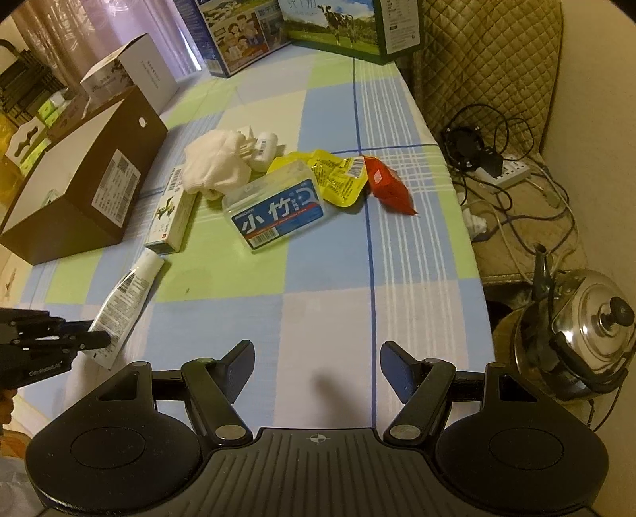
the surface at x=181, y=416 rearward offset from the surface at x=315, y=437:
15 cm
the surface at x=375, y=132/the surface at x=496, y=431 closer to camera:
the surface at x=496, y=431
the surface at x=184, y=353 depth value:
25 cm
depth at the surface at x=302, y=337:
24 cm
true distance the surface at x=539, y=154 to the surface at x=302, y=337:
86 cm
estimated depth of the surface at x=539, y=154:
63 cm
